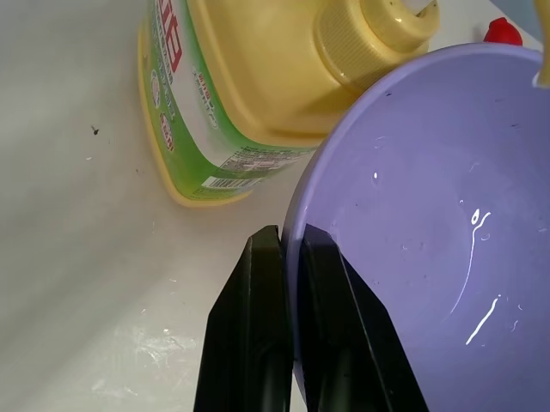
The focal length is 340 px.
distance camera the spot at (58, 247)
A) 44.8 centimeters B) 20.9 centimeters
B) 20.9 centimeters

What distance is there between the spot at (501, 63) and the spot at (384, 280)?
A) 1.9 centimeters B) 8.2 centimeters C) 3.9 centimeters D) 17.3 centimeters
B) 8.2 centimeters

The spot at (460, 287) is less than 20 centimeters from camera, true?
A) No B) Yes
B) Yes

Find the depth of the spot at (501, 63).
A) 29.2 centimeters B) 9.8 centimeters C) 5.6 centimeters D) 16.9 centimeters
B) 9.8 centimeters

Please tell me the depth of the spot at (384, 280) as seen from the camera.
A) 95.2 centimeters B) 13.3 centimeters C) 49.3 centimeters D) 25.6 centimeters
B) 13.3 centimeters

